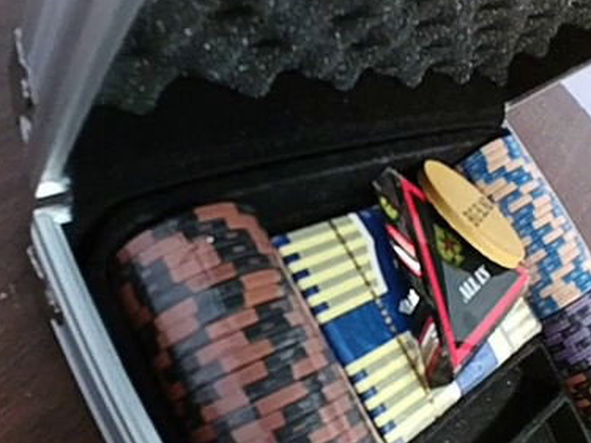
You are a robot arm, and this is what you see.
The distance from the camera to pixel <356, 177> is 156 millimetres.
Pixel <423, 314> and pixel <582, 256> differ in depth, and the closer of them is pixel <423, 314>.
Depth-wise, of pixel <159, 273> and pixel <497, 404>, the nearer is pixel <159, 273>.
Straight-line distance, pixel <334, 383> to pixel <582, 256>: 132 millimetres.
Between pixel <423, 314> and pixel <356, 177>, the distance is 44 millimetres.
The z-distance from the camera to pixel <401, 133> is 173 millimetres.
In this image, the depth of pixel <334, 383> is roughly 106 millimetres.
